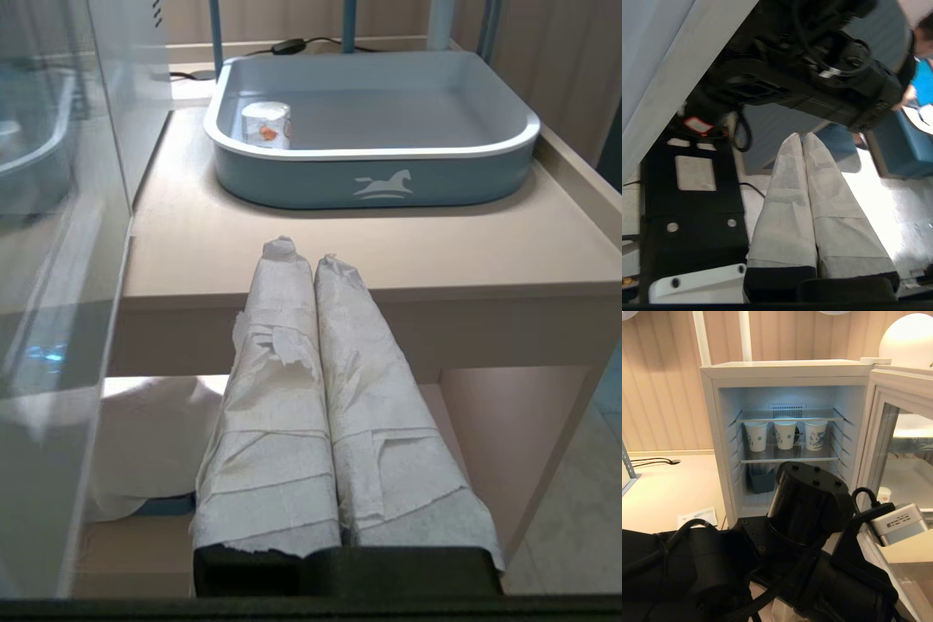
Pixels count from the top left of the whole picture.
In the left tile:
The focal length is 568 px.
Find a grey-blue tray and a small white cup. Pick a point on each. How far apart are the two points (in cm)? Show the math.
Grey-blue tray: at (382, 178), depth ≈ 53.5 cm
Small white cup: at (266, 124), depth ≈ 57.9 cm
Offset in the image plane ≈ 12.8 cm
Depth offset = 57.9 - 53.5 = 4.4 cm
Total distance = sqrt(offset in the image plane^2 + depth offset^2) = sqrt(12.8^2 + 4.4^2) = 13.5 cm
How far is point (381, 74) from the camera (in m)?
0.78
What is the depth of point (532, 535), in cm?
119.4
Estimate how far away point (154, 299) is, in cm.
46.4
